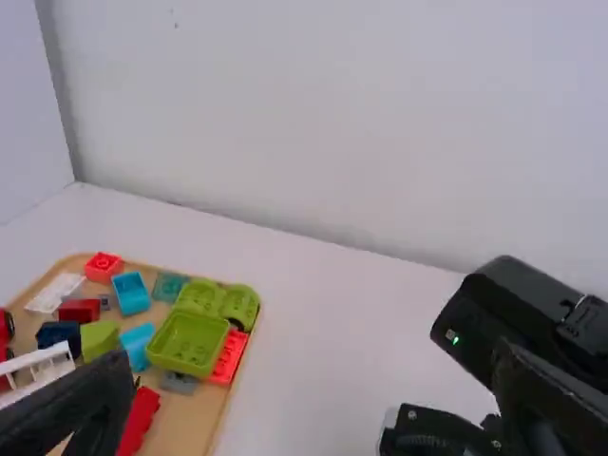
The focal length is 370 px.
the green box-like block at column 186, row 346 offset from gripper (L/R): left 5.1 inches
sensor-to-green box-like block at column 186, row 346 distance: 15.0 inches
